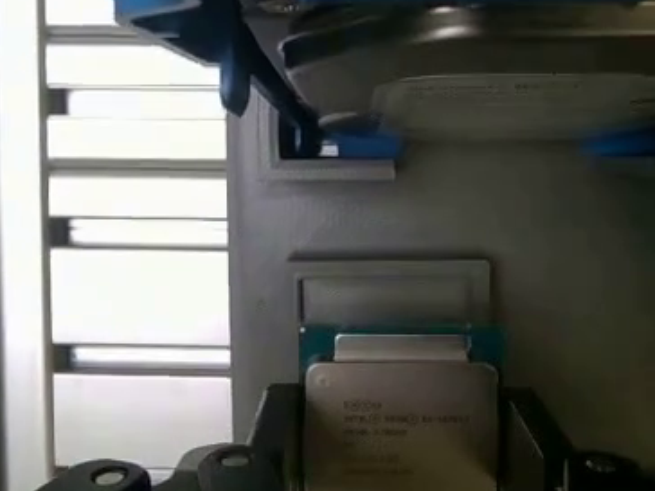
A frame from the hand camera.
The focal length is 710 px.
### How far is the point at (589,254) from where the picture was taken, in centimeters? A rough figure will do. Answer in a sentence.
The depth of the point at (589,254) is 21 cm.

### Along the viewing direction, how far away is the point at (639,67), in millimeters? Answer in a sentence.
The point at (639,67) has a depth from the camera of 78 mm.

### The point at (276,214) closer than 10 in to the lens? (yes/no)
Yes.

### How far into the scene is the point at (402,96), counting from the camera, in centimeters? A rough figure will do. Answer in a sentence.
The estimated depth of the point at (402,96) from the camera is 10 cm.

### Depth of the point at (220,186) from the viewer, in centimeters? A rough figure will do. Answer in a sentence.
The point at (220,186) lies at roughly 22 cm from the camera.

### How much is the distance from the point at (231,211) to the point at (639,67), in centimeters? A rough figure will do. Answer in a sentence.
distance from the point at (231,211) to the point at (639,67) is roughly 15 cm

